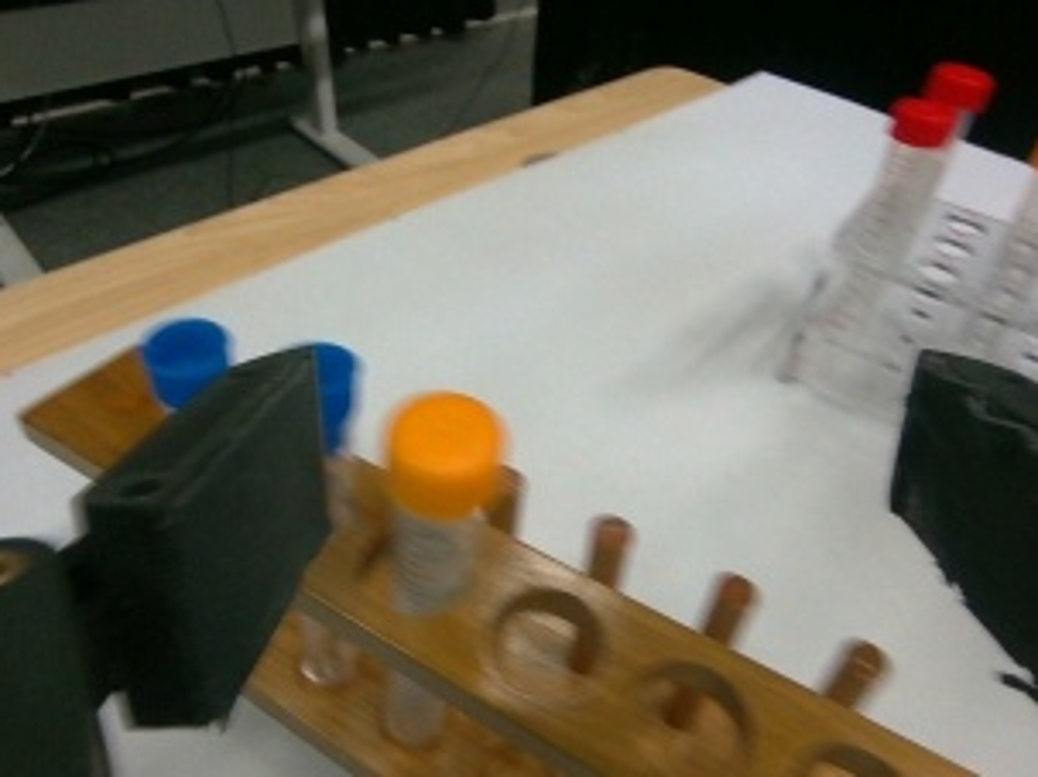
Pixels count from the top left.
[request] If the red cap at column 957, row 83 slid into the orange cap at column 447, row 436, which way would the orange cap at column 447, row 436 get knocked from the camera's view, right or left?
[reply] Left
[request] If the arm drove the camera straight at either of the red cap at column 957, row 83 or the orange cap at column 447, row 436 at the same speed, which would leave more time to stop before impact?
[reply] The red cap
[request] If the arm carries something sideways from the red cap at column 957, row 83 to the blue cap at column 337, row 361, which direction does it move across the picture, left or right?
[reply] Left
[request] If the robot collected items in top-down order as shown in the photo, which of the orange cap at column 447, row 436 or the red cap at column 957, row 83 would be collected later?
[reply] The orange cap
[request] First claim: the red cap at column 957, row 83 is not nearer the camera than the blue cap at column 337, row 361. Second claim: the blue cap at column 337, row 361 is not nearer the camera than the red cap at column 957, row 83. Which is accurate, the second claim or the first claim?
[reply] The first claim
